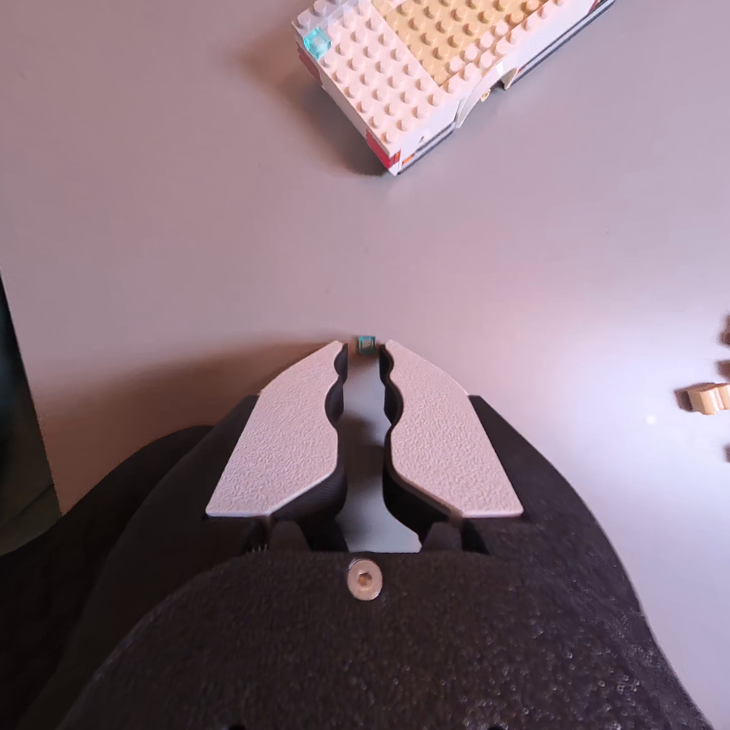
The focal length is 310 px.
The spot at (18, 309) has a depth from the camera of 0.15 m.
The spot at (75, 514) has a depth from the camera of 0.13 m.
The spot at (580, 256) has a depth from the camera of 0.15 m.
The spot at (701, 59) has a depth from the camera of 0.15 m.
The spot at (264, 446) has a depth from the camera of 0.08 m.
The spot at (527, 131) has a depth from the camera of 0.15 m.
